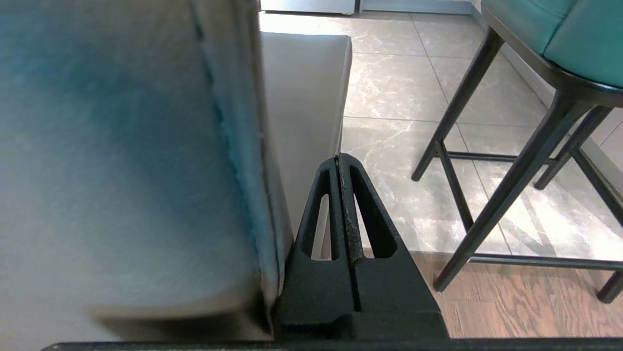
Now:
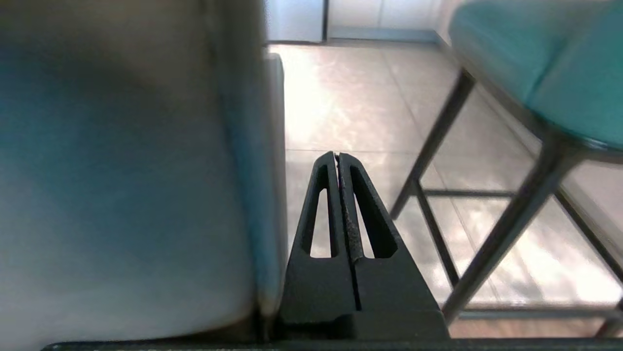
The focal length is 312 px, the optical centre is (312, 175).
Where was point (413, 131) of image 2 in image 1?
[441, 102]
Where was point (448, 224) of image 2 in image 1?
[469, 187]
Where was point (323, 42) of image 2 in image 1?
[355, 14]
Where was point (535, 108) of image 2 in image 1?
[551, 58]
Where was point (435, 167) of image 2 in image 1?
[460, 134]
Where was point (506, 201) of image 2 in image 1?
hidden
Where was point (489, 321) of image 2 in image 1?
[501, 273]
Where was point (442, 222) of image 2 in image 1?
[464, 184]
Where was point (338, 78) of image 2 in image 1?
[368, 49]
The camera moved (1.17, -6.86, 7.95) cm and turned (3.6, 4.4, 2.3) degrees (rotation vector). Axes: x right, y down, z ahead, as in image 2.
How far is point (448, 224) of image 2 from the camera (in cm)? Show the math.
Same point in image 1: (469, 187)
Lens distortion: small
With the camera's turn undone = (469, 187) rotated by (-3.6, -4.4, -2.3) degrees = (441, 200)
Parallax in y = 200 − 224 = -24 px
Pixels from centre = 200 − 175 = 25 px
Depth = (focal length × move down − pixels from centre × move ahead) ÷ parallax = (312 × (-6.86) − 25 × 7.95) ÷ (-24) = (-2140.32 − 198.75) ÷ (-24) = -2339.07 ÷ (-24) = 97.5 cm
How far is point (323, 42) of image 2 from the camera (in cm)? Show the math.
Same point in image 1: (355, 14)
Lens distortion: small
With the camera's turn undone = (355, 14) rotated by (-3.6, -4.4, -2.3) degrees = (324, 38)
Parallax in y = 38 − 42 = -4 px, too small to triangulate
Depth ≈ 208.5 cm
